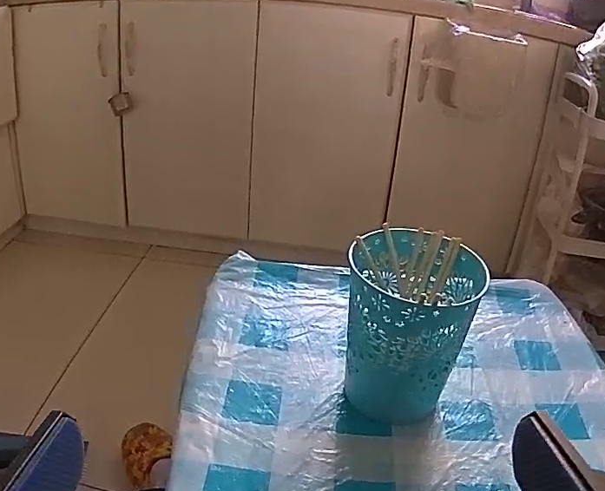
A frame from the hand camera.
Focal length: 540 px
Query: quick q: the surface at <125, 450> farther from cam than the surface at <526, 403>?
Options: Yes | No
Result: Yes
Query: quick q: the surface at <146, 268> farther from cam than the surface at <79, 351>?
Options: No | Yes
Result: Yes
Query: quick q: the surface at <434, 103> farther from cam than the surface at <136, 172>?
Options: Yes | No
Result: No
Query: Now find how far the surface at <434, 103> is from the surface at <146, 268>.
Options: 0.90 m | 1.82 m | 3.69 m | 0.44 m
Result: 0.90 m
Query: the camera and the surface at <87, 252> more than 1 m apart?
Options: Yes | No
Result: Yes
